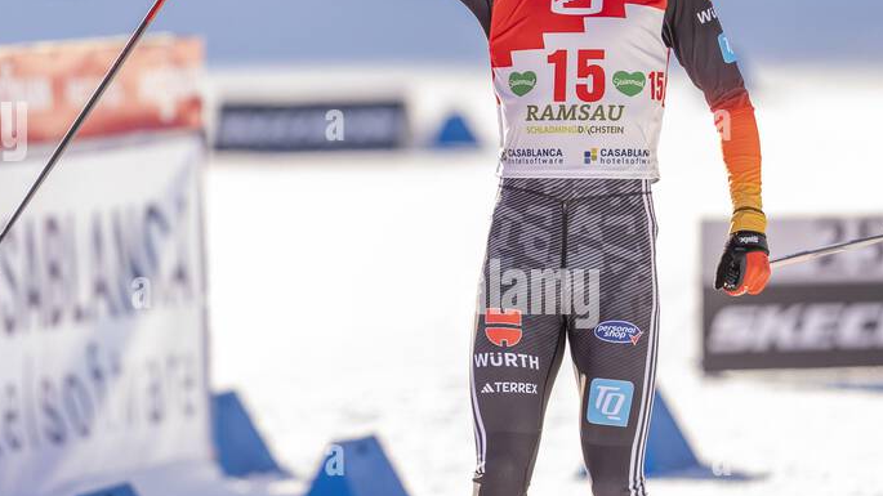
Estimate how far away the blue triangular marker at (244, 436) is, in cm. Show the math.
Edges: (214, 392), (266, 477)
Physical size across the view ~ 39.0 cm
Size in the image = sqrt((266 - 214)**2 + (477 - 392)**2) = 100 px
Focal length ~ 2930 px
Distance = focal length * physical size / size in the image = 2930 * 39.0 / 100 = 1142.7 cm
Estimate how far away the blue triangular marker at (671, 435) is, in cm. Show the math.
Edges: (655, 390), (709, 474)
Physical size across the view ~ 38.5 cm
Size in the image = sqrt((709 - 655)**2 + (474 - 390)**2) = 100 px
Distance = focal length * physical size / size in the image = 2930 * 38.5 / 100 = 1128.0 cm
